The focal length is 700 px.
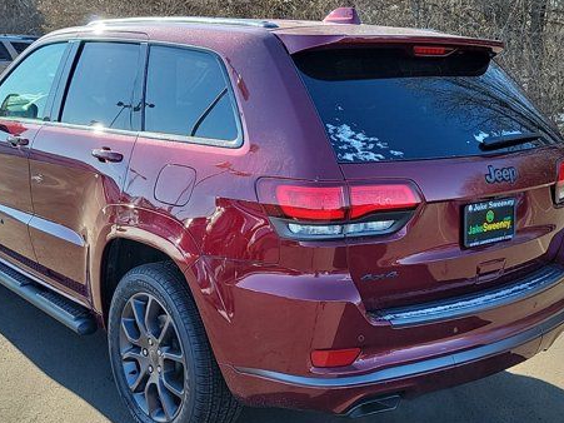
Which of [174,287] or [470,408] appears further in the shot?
[470,408]

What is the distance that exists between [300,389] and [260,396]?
20cm

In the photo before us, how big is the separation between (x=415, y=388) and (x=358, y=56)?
1338mm

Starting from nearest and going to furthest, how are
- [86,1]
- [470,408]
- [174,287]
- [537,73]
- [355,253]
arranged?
[355,253]
[174,287]
[470,408]
[537,73]
[86,1]

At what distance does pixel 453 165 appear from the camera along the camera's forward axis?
2.73 meters

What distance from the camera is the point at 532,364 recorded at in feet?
13.3

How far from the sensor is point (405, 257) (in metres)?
2.61

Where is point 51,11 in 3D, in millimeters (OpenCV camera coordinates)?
(-5842, -5061, 17830)

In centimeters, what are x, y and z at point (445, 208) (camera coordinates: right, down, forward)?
(62, -1, 268)

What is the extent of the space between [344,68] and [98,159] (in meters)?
1.31

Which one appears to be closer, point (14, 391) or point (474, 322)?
point (474, 322)

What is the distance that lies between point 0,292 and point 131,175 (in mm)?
2569

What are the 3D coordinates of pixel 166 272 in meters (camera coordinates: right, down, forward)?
(-0.51, 0.27, 3.07)

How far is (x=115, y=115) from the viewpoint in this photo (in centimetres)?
349

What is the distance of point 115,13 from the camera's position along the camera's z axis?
16.1 meters

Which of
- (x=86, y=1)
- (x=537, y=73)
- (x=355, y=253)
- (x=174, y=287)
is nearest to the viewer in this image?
(x=355, y=253)

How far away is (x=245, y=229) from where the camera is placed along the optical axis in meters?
2.61

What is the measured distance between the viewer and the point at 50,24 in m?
18.3

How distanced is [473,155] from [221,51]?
1.13 meters

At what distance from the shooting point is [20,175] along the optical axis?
13.5 ft

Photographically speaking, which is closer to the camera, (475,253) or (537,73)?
(475,253)

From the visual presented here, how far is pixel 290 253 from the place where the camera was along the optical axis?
2.51 meters

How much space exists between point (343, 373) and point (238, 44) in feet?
4.59
